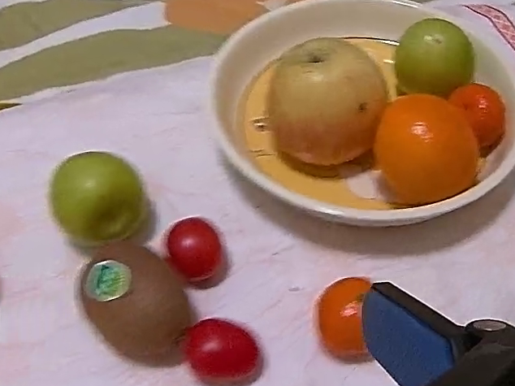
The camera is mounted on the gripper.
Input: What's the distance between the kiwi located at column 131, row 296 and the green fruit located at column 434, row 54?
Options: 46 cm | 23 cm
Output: 23 cm
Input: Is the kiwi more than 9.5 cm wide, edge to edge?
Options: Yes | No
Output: No
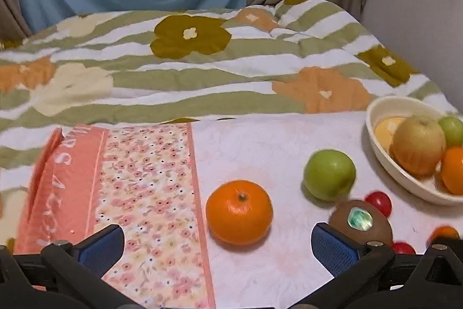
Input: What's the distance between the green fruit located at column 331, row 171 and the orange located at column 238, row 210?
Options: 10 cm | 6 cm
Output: 10 cm
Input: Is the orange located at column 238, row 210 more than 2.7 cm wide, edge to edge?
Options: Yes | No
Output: Yes
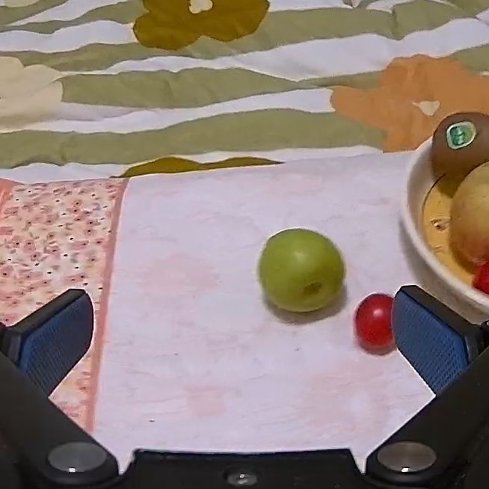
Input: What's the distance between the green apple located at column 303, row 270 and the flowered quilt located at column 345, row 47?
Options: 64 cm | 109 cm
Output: 64 cm
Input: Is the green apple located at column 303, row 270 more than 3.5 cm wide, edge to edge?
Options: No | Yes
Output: Yes
